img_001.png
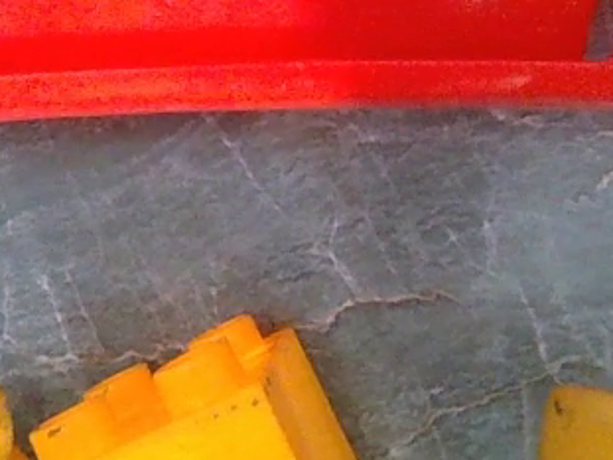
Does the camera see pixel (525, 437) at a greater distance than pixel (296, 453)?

yes

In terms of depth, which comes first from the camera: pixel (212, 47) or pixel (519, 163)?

pixel (212, 47)

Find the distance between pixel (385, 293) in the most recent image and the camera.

11.0 cm

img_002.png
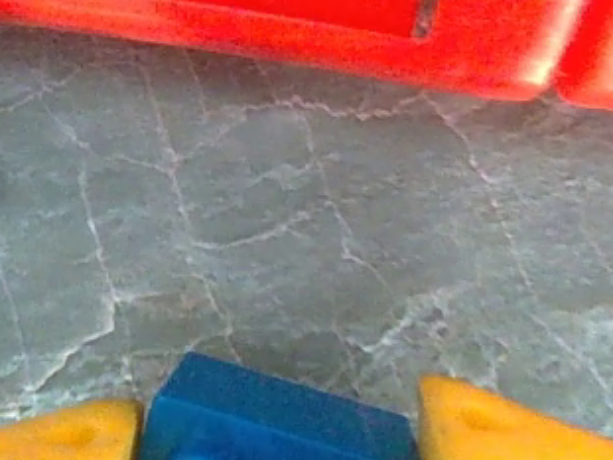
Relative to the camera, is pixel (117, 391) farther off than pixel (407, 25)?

yes

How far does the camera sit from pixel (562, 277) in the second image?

11.8 cm

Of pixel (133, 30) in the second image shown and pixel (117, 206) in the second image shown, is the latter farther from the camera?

yes

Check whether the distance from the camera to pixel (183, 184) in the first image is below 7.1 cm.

no

